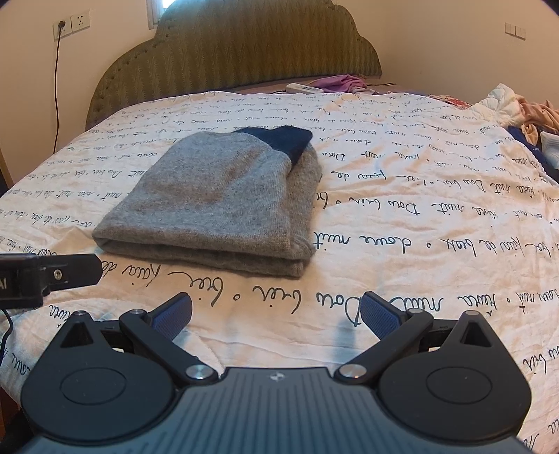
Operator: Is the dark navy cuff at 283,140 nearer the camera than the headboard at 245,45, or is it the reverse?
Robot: the dark navy cuff
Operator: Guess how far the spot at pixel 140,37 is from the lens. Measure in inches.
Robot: 30.8 inches
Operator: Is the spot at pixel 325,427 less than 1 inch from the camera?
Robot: no
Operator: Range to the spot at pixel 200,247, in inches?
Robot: 7.6 inches
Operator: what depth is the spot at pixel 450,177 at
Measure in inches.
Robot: 12.0 inches
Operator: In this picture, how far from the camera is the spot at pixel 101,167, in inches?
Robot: 15.3 inches
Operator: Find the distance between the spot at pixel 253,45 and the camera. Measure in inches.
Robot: 43.0 inches
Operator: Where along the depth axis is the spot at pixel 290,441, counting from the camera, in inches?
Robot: 1.5 inches
